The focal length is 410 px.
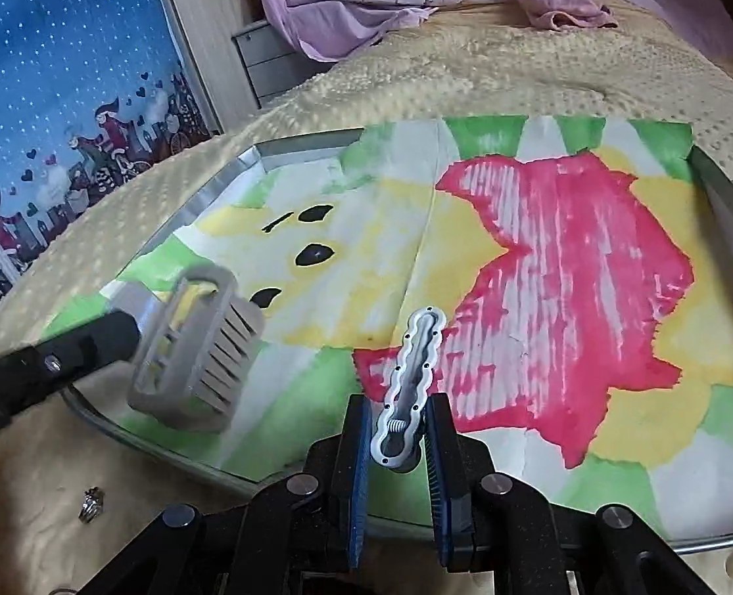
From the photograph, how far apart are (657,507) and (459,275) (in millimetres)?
139

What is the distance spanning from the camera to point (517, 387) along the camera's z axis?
143mm

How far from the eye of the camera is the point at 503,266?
19.3 cm

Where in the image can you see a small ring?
[92,503]

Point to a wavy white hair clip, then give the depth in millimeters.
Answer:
[412,380], 122 millimeters

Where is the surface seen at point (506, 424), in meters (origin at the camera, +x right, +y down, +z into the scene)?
(0.050, 0.046, 0.133)

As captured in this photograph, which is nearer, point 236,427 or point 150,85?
point 236,427

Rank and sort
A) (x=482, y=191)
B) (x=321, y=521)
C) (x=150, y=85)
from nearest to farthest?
1. (x=321, y=521)
2. (x=482, y=191)
3. (x=150, y=85)

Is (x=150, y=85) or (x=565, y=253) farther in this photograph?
(x=150, y=85)

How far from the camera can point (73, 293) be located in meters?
0.249

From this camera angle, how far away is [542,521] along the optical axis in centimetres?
6.1

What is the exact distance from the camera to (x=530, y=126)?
240 mm

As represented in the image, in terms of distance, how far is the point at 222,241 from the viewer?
26.6 centimetres

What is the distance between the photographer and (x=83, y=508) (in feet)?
0.445

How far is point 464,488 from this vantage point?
0.244ft

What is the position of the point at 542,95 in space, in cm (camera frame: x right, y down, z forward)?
(18.6, -22.1, 36.8)

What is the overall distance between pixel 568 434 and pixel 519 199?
0.151 m

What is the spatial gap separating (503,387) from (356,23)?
1.215 meters

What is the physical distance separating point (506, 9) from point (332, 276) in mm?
1067
